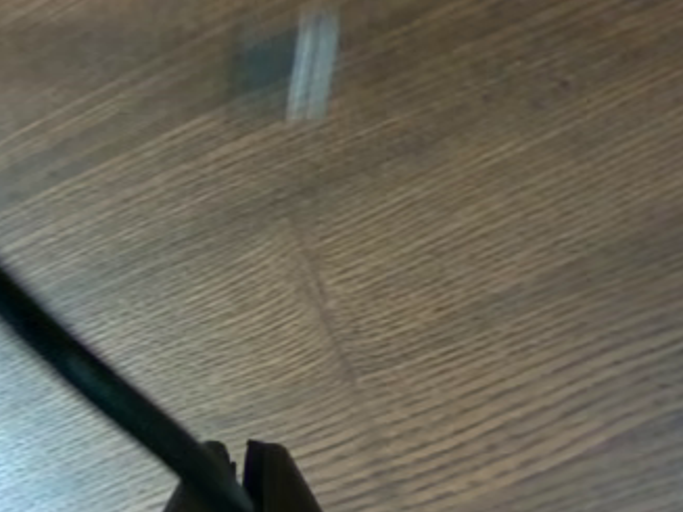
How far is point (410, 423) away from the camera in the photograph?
214 millimetres

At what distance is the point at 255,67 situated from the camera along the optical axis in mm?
227

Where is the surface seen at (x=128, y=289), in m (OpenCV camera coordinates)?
(-0.073, 0.011, 0.224)

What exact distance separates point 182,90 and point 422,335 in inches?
4.52

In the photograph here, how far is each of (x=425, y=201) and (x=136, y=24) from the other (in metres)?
0.119

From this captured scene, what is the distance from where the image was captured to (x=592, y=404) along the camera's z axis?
8.31 inches

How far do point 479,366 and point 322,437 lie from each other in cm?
5.3

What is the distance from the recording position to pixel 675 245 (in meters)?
0.213

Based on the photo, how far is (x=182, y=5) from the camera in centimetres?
23.2

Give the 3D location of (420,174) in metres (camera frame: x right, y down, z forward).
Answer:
(0.024, -0.026, 0.220)

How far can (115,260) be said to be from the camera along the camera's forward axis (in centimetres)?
22.5

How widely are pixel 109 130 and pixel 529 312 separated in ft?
0.496

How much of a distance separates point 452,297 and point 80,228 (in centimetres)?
12.7

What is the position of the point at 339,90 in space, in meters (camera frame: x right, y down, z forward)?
(-0.001, -0.055, 0.225)

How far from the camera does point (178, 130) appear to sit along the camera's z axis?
0.228 m

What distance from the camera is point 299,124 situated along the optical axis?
225 millimetres

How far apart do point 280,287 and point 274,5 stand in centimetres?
9.7

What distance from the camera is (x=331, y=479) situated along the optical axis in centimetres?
21.4
